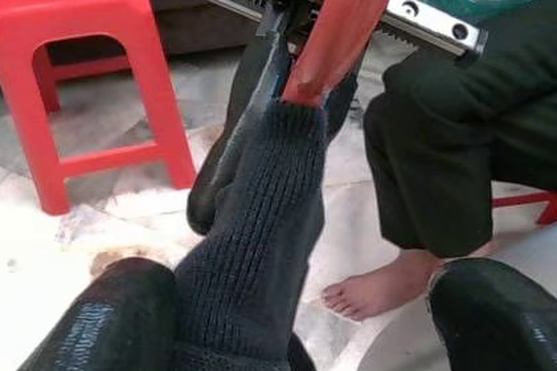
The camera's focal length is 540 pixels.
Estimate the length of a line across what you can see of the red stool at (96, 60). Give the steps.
True size ≈ 29.2 cm
Edges: (2, 87), (160, 43)
Apparent size = √((160 − 2)² + (87 − 43)²) = 164 px
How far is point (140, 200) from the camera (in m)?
1.16
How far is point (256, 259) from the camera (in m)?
0.11
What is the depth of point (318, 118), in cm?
11.0
